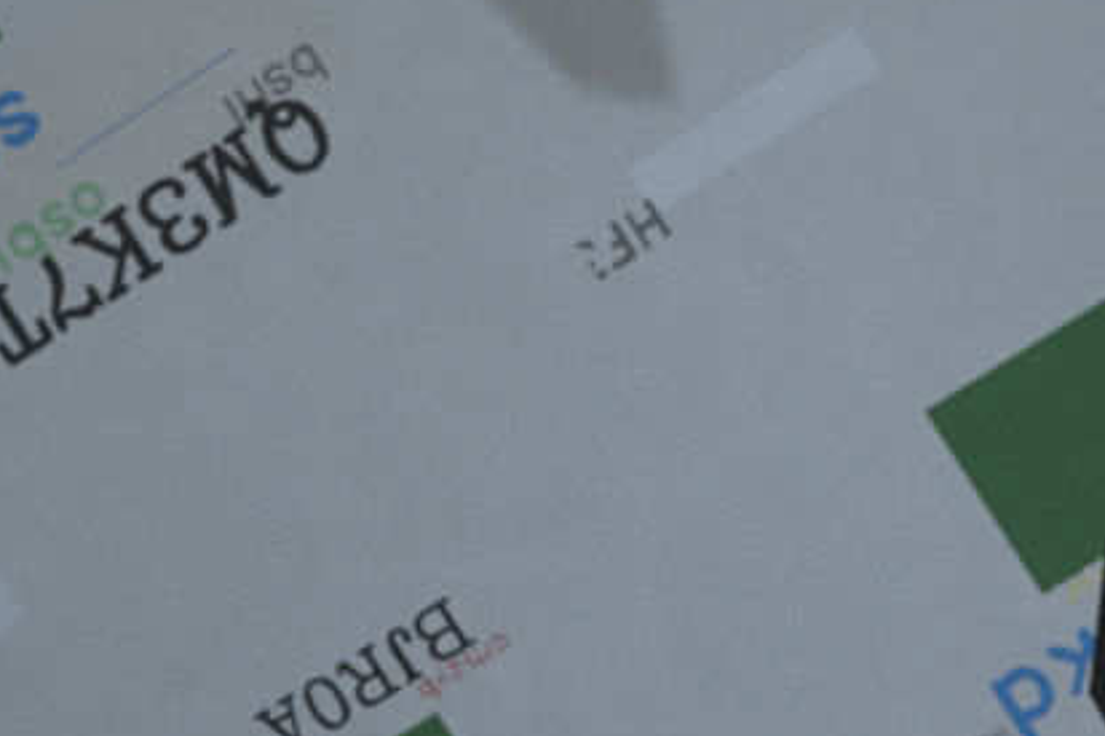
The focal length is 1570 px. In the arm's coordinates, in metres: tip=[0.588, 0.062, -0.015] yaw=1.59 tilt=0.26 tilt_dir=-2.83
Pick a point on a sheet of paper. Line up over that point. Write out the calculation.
Sheet of paper: pixel (541, 167)
Spot straight below the gripper: (474, 487)
Offset right in the picture ~ 0.007 m
Offset up in the picture ~ 0.032 m
Picture right, in the arm's axes = (cos(yaw), sin(yaw)) = (cos(1.59), sin(1.59)) = (-0.019, 1.000)
Picture up, in the arm's axes = (-sin(yaw), cos(yaw)) = (-1.000, -0.019)
Move = offset right * picture right + offset up * picture up = 0.007 * (-0.019, 1.000) + 0.032 * (-1.000, -0.019) = (-0.032, 0.006) m
New position = tip + move = (0.588, 0.062) + (-0.032, 0.006) = (0.556, 0.068) m
Distance to move = sqrt((-0.032)**2 + 0.006**2) = 0.033 m
Already lined up (within 0.02 m)? 0.033 >= 0.02, so no
